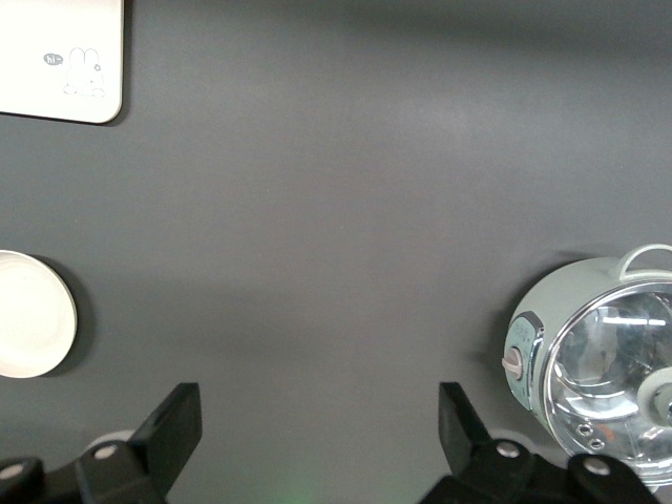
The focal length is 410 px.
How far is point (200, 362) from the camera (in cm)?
62.3
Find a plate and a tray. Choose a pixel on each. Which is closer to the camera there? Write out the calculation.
Plate: pixel (27, 313), depth ≈ 62.2 cm
Tray: pixel (58, 59), depth ≈ 55.8 cm
Depths: 55.8 < 62.2
Closer: tray
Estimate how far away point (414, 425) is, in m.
0.62
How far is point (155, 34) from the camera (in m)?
0.55
